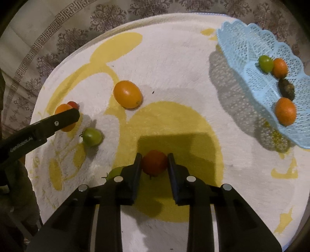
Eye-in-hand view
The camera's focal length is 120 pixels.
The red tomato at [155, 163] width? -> 0.028 m
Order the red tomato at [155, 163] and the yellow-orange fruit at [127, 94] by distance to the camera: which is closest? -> The red tomato
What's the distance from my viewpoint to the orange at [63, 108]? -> 0.125 m
